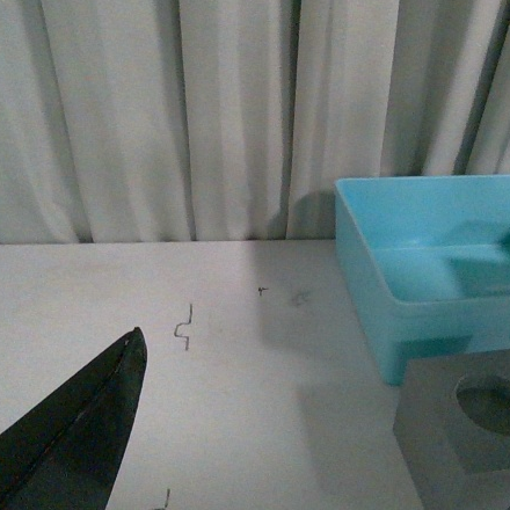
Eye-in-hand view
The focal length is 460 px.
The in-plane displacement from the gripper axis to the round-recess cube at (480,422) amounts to 12 cm right and 19 cm down.
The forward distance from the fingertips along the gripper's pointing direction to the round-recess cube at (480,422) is 13 cm.
